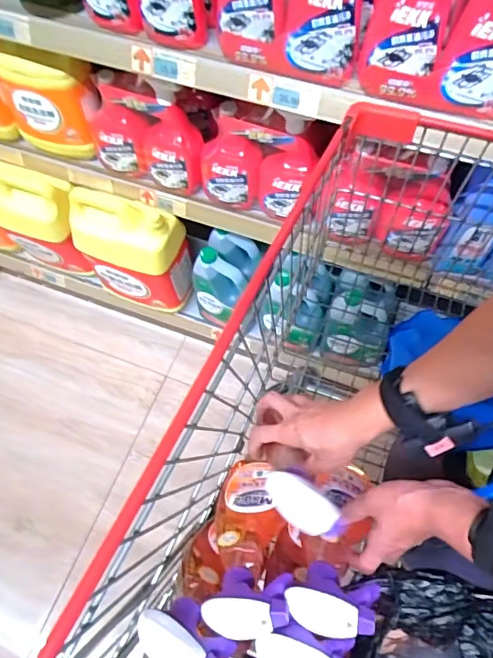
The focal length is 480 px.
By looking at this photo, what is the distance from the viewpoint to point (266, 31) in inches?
25.31

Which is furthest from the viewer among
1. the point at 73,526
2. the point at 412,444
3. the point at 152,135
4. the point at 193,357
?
the point at 193,357

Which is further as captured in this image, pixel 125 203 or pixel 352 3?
pixel 125 203

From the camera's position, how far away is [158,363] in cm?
134.1

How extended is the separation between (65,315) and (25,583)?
0.686 meters

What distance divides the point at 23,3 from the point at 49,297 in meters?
0.826

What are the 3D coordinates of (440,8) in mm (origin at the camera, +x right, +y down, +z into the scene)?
(228, -376, 568)

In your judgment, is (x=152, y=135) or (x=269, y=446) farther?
(x=152, y=135)

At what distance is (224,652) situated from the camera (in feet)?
1.481

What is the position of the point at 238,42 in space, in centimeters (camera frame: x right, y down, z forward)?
(-1.0, -39.4, 66.6)

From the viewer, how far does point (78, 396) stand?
127.7 cm

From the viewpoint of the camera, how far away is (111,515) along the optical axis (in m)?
1.156

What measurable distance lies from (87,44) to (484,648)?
3.296 ft

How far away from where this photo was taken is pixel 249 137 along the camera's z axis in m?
0.835

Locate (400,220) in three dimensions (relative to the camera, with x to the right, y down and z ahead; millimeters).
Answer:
(267, -187, 836)

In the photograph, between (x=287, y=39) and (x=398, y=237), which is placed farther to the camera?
(x=398, y=237)

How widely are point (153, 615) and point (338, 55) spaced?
27.03 inches

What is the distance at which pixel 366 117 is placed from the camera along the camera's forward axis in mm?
571

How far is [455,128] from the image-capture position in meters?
0.561

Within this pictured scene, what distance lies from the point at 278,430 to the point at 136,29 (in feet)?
1.997

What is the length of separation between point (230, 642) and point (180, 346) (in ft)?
3.148

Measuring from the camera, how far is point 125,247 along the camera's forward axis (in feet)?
3.274

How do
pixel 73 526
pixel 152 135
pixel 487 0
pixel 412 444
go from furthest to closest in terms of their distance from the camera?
pixel 73 526 → pixel 152 135 → pixel 487 0 → pixel 412 444
